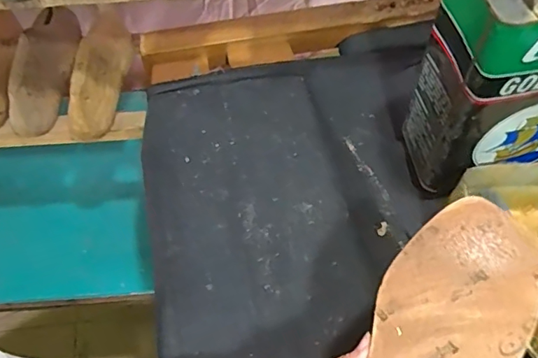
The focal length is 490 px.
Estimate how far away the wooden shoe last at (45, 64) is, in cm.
67.3
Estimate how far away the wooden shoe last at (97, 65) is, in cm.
66.9
